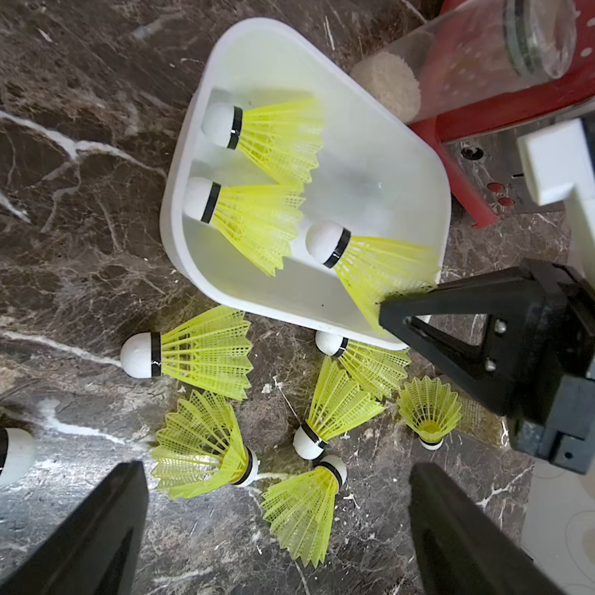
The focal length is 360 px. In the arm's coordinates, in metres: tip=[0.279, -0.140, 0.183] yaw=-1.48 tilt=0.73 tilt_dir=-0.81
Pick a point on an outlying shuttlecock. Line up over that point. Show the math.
Outlying shuttlecock: pixel (300, 499)
Where the gripper would land: (131, 353)
Gap right in the image ≈ 0.131 m
Gap up in the image ≈ -0.132 m
Image right, in the arm's axes = (cos(yaw), sin(yaw)) = (cos(-1.48), sin(-1.48)) = (0.091, -0.996)
Image up, in the arm's axes = (-sin(yaw), cos(yaw)) = (0.996, 0.091)
Move = gap right · image right + gap up · image up = 0.131 · (0.091, -0.996) + (-0.132) · (0.996, 0.091) = (-0.120, -0.142) m
Goal = tip + move = (0.279, -0.140) + (-0.120, -0.142) = (0.159, -0.282) m
Length of the move = √((-0.120)² + (-0.142)²) = 0.186 m
Lined up before the move (within 0.02 m)? 0.186 ≥ 0.02, so no
